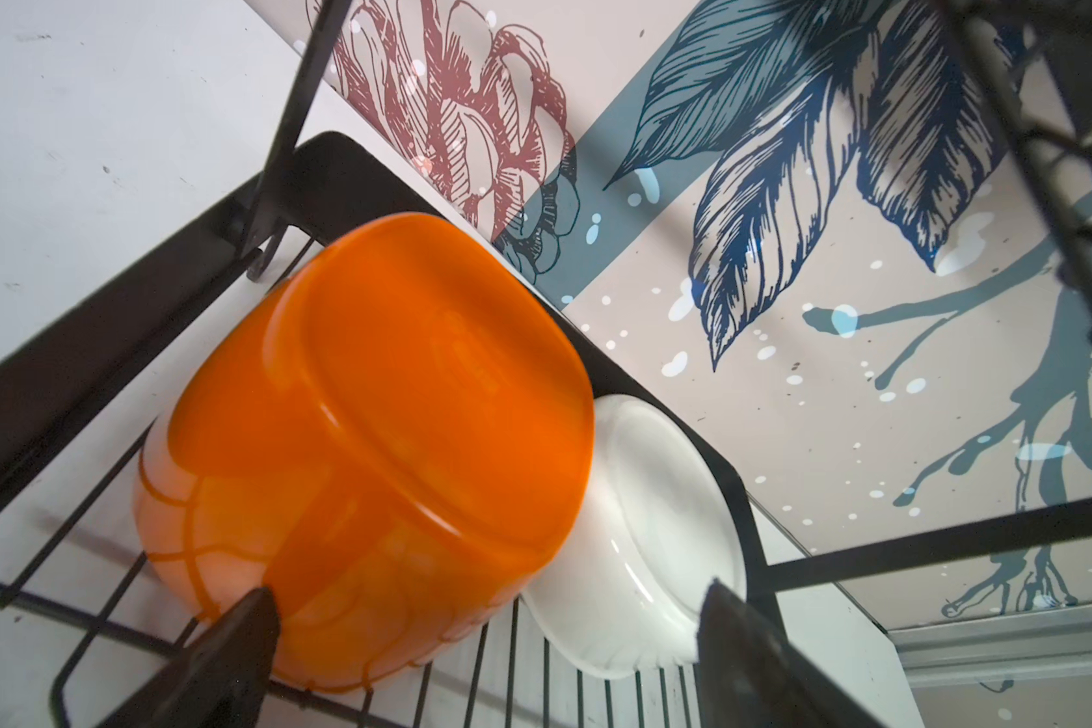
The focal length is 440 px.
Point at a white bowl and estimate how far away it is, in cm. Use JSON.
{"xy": [615, 600], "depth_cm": 16.0}
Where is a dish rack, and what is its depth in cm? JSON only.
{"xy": [38, 407], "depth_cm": 8.9}
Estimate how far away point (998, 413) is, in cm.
36.5
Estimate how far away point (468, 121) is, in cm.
34.9
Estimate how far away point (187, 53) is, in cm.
24.4
